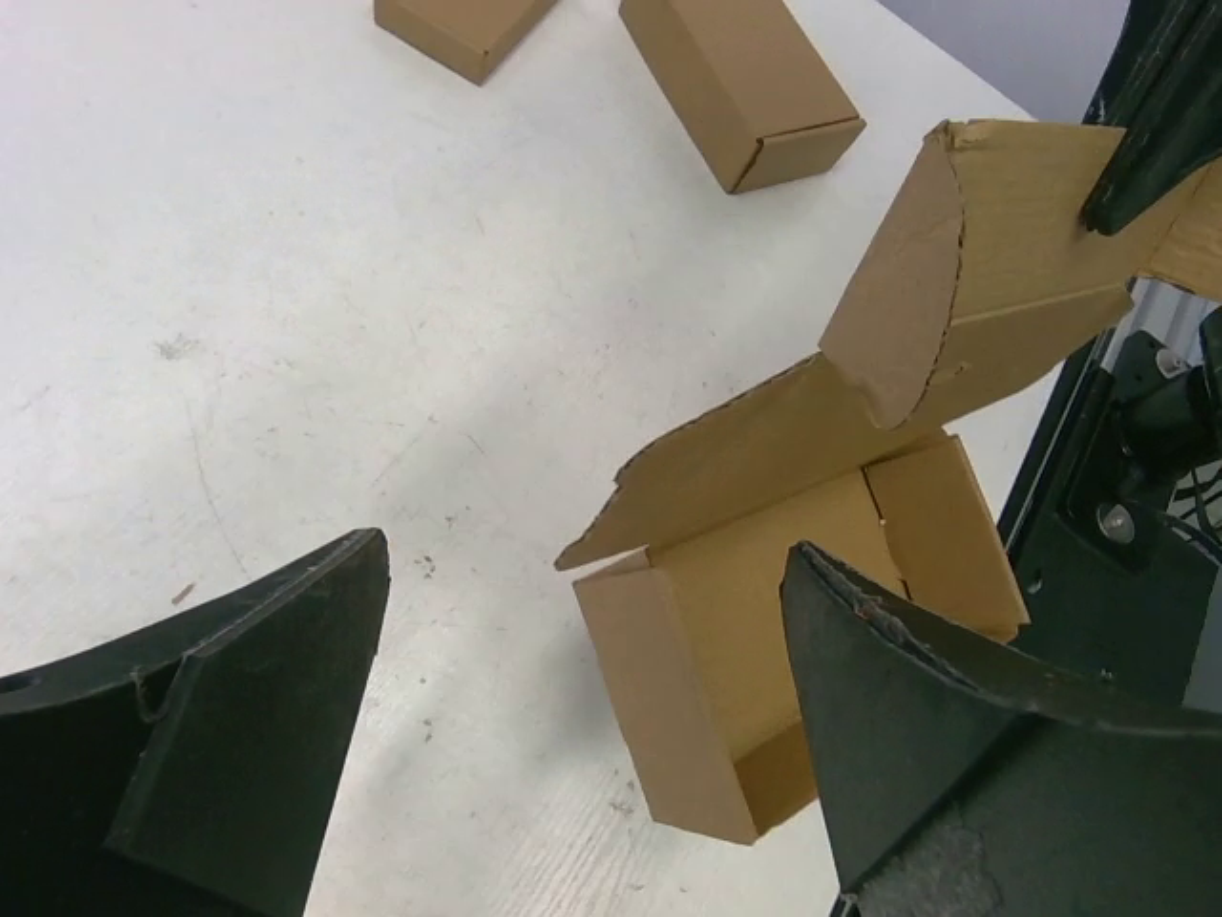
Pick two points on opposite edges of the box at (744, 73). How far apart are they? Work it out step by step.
True size: about 10.3 cm
Edge pixels: (679, 114), (804, 37)
Size in pixels = sqrt((804 - 679)^2 + (114 - 37)^2) = 147 px
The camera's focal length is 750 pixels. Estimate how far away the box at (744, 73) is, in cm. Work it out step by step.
Distance from the camera = focal length * true size / size in pixels = 750 * 10.3 / 147 = 52.6 cm
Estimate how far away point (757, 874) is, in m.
0.367
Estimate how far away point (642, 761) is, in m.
0.251
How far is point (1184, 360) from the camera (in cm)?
58.0
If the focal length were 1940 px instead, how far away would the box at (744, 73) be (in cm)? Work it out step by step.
Distance from the camera = focal length * true size / size in pixels = 1940 * 10.3 / 147 = 135.9 cm
